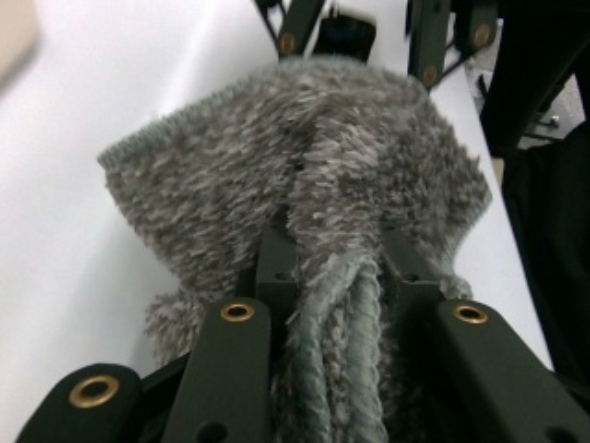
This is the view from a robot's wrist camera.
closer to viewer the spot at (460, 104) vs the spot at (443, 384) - The spot at (443, 384)
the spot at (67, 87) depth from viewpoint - 9.3 in
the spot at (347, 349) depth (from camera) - 2.9 in
